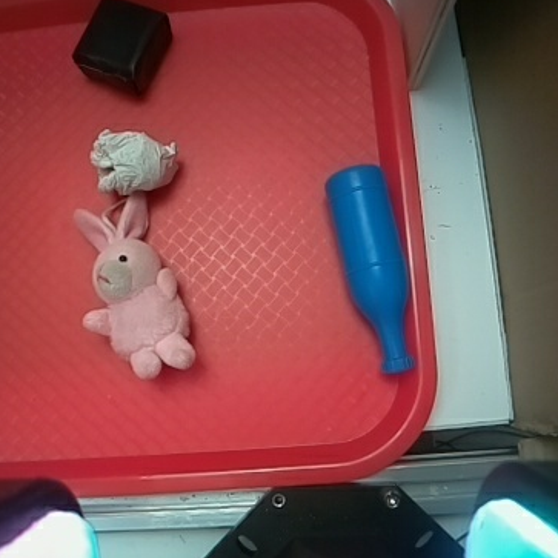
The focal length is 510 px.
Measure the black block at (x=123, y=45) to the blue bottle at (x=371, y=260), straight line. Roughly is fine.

19 cm

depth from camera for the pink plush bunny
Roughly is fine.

25 cm

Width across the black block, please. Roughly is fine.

5 cm

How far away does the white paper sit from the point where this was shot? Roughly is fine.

26 cm

